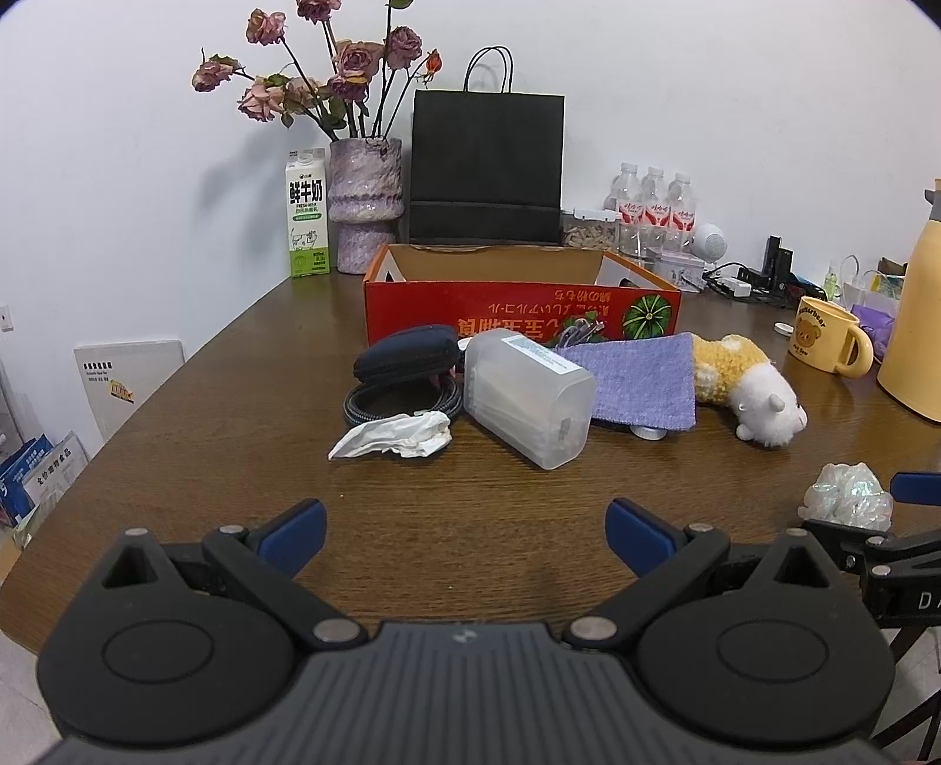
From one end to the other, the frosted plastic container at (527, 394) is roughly 93 millimetres.
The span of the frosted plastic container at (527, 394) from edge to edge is 65 millimetres.
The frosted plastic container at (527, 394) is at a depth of 260 millimetres.
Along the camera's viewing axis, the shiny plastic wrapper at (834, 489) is 176 millimetres out.
